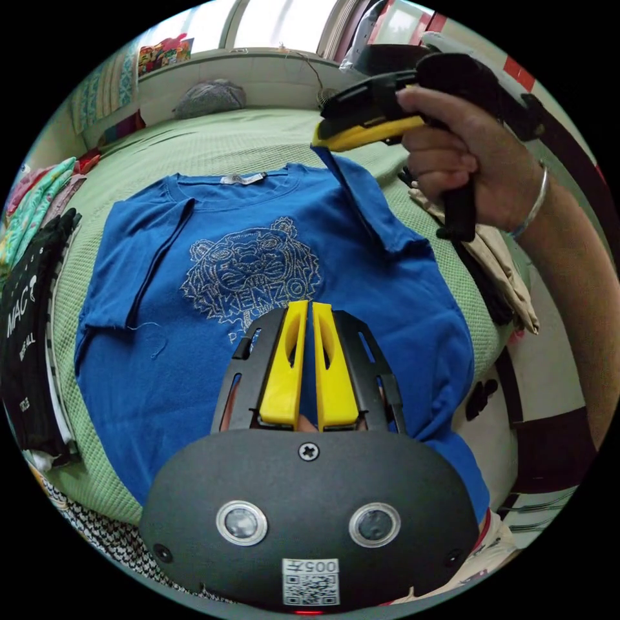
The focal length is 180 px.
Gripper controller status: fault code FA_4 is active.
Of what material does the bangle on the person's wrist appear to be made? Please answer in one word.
Metal
Find the real distance, not the image one, between the blue t-shirt near column 194, row 336 and the spot at pixel column 185, row 389. Reply in plain English.
I'd say 4.9cm.
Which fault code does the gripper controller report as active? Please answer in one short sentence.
The active fault code is FA_4.
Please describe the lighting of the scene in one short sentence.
The scene is lit by daylight entering through the window in the background.
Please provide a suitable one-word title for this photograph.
Clothing
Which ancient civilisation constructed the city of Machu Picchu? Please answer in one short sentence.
Machu Picchu was constructed by the Inca civilisation.
What's the camera depth reading for the spot at pixel column 282, row 179? Reply in plain English.
That's 26.0cm.
Let me know the depth of the blue t-shirt near column 194, row 336. Reply in plain English.
Close to 14.5cm.
